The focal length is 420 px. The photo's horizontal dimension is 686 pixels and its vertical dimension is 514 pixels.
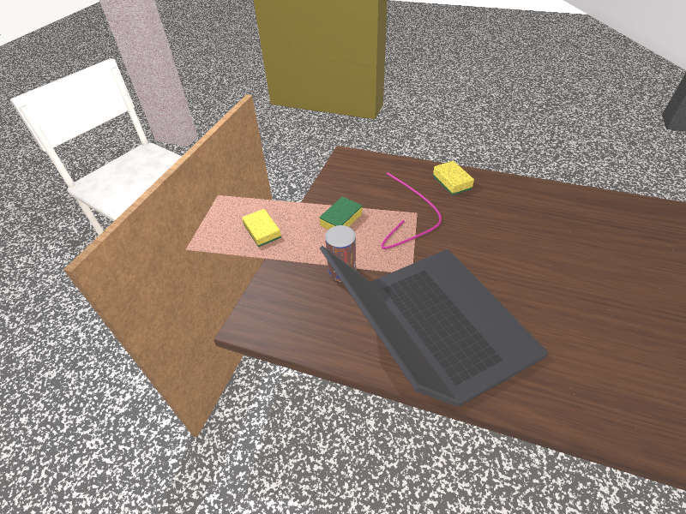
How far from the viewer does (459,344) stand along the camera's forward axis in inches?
33.13

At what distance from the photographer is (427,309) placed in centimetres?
90.2

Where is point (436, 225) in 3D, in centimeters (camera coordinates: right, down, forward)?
(23.9, -8.1, 108.8)

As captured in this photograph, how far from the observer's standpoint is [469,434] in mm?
1490

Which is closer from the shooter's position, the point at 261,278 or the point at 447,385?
the point at 447,385

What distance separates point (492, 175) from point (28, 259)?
88.39 inches

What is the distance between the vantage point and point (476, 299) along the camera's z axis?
918 millimetres

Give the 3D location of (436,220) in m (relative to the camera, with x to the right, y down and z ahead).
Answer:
(0.245, -0.096, 1.113)

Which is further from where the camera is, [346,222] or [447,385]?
[346,222]

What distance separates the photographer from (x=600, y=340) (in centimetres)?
85.3

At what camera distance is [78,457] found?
4.845 feet

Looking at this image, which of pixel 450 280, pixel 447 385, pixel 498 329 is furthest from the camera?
pixel 450 280

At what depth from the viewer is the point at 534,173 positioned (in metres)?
2.514

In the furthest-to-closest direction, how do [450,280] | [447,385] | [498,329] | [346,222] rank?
1. [346,222]
2. [450,280]
3. [498,329]
4. [447,385]

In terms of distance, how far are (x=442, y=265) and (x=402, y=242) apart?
0.389ft

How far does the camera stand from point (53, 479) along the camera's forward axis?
143.1 centimetres

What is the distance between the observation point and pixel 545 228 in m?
1.080

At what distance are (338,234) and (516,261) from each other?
438 mm

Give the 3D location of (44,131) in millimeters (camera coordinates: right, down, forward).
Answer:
(-1150, -484, 1627)

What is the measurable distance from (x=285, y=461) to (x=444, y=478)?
0.537m

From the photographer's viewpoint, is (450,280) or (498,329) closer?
(498,329)

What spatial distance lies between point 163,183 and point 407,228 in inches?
24.67

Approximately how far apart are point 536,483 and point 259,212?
1236 mm
